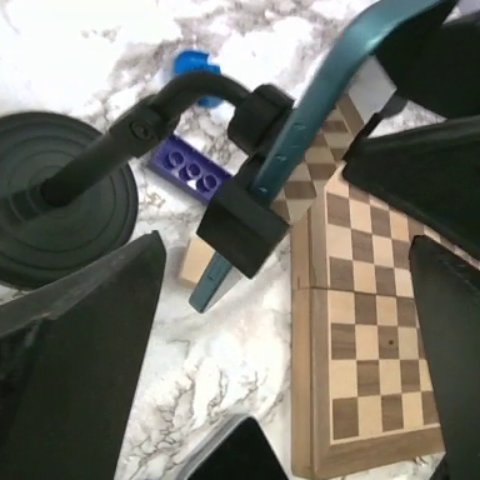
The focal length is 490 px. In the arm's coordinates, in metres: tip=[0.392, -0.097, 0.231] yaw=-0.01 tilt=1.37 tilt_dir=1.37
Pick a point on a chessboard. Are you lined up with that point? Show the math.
Chessboard: at (308, 180)
Where the gripper would land if lowered vertically: (59, 323)
Error right in the image ≈ -0.009 m, after correcting for the viewing angle (in raw pixels, the point is right of the landing spot)
Error up in the image ≈ 0.013 m
Image right, in the arm's axes = (cos(yaw), sin(yaw)) = (cos(-0.01), sin(-0.01)) = (1.000, -0.010)
Image up, in the arm's axes = (-sin(yaw), cos(yaw)) = (0.010, 1.000)
Move = error right × image right + error up × image up = -0.009 × (1.000, -0.010) + 0.013 × (0.010, 1.000) = (-0.009, 0.013) m
Goal = tip + move = (0.392, -0.097) + (-0.009, 0.013) = (0.383, -0.084) m
Length of the move = √((-0.009)² + 0.013²) = 0.016 m
Lined up (within 0.02 m)? 0.016 < 0.02, so yes
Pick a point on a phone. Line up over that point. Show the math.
Phone: at (238, 449)
Where the gripper would land if lowered vertically: (59, 323)
Error right in the image ≈ 0.131 m
Error up in the image ≈ -0.075 m
Image right, in the arm's axes = (cos(yaw), sin(yaw)) = (cos(-0.01), sin(-0.01)) = (1.000, -0.010)
Image up, in the arm's axes = (-sin(yaw), cos(yaw)) = (0.010, 1.000)
Move = error right × image right + error up × image up = 0.131 × (1.000, -0.010) + (-0.075) × (0.010, 1.000) = (0.130, -0.076) m
Goal = tip + move = (0.392, -0.097) + (0.130, -0.076) = (0.522, -0.173) m
Length of the move = √(0.130² + (-0.076)²) = 0.151 m
Lined up to begin with (within 0.02 m)? 0.151 ≥ 0.02, so no
